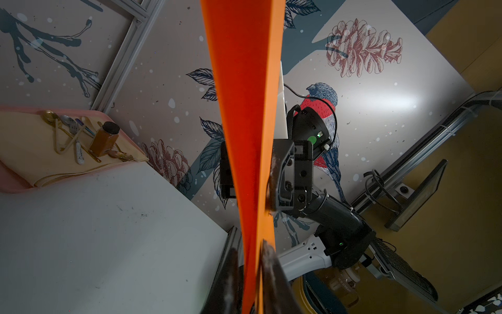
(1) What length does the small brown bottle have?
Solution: Around 117 millimetres long.
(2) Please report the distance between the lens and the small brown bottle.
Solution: 547 millimetres.
